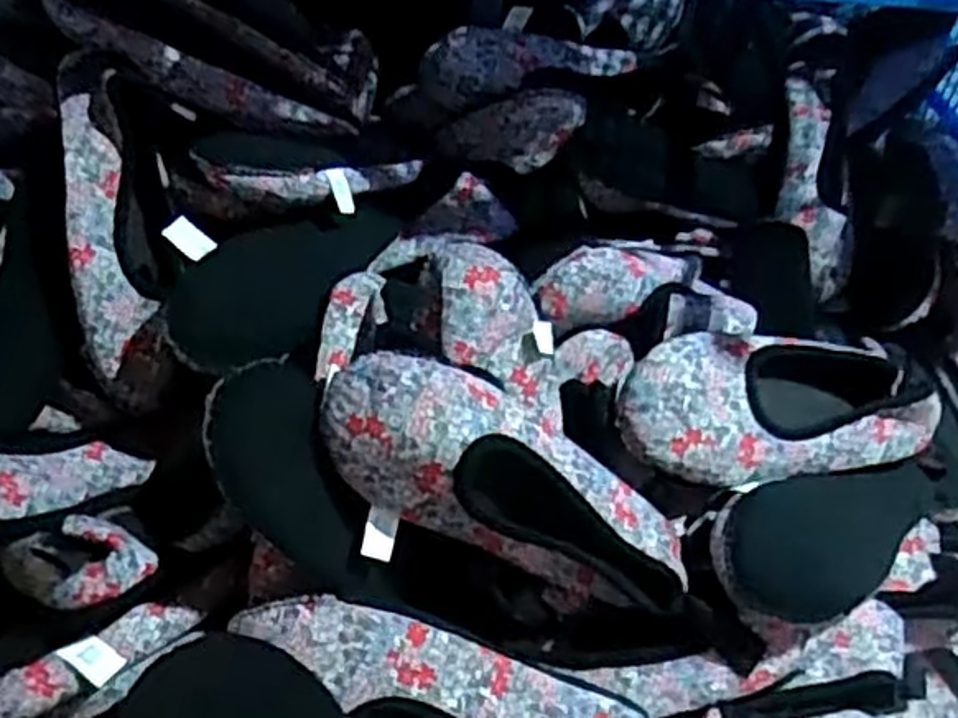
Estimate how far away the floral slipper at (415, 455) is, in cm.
59.9
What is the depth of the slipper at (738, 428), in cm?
69.4
